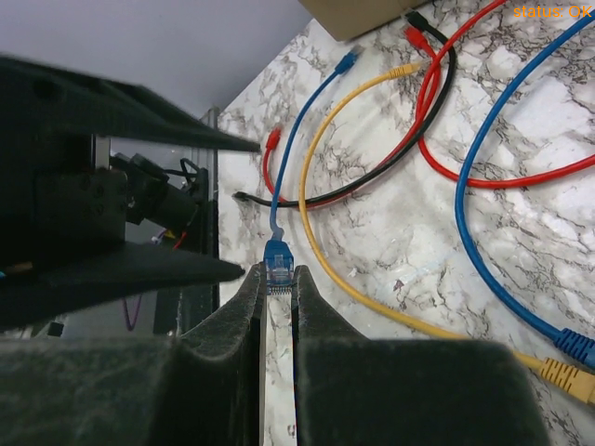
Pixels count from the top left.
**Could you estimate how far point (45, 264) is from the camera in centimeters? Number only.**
16

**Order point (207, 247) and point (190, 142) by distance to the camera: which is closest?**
point (190, 142)

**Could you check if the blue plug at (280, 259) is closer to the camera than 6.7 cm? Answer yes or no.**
No

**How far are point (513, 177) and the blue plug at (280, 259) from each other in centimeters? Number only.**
19

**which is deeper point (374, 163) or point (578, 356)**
point (374, 163)

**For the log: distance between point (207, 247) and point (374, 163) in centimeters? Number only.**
26

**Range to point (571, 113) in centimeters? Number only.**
24

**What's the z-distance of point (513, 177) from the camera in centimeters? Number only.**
25

